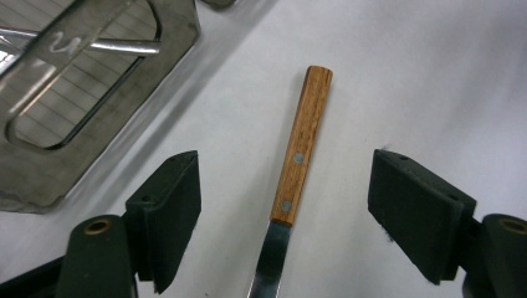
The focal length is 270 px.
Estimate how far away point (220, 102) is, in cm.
17.3
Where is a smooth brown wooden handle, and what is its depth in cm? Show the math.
Location: (318, 75)
Edges: (280, 221), (321, 68)
Apparent size = √((321 - 280)² + (221 - 68)²) = 158 px
Physical size ≈ 9.7 cm
Distance = focal length · physical size / apparent size = 270 · 9.7 / 158 = 16.6 cm
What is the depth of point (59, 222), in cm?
14.7
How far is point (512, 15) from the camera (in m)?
0.205
